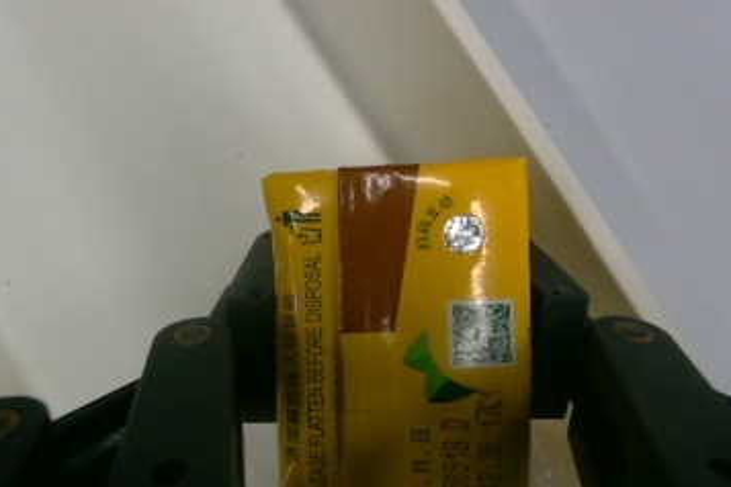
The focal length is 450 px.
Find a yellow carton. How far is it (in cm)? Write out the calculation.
Location: (400, 238)
Edge pixels: (279, 337), (529, 323)
Size in pixels = √((529 - 279)² + (337 - 323)²) = 250 px
Real size ≈ 4.3 cm
Distance = focal length × real size / size in pixels = 450 × 4.3 / 250 = 7.7 cm
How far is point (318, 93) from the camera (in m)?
0.17
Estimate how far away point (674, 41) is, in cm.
16.9
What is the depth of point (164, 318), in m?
0.18
